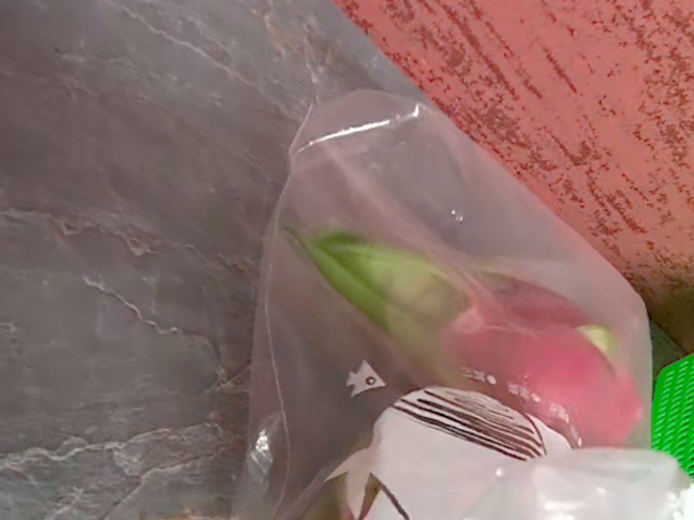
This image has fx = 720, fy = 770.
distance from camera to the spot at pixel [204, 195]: 30 centimeters.
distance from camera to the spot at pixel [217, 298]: 29 centimeters.
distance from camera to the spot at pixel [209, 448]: 26 centimeters.
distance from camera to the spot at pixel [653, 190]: 49 centimeters.
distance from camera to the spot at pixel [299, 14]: 38 centimeters.
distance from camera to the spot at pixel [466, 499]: 21 centimeters.
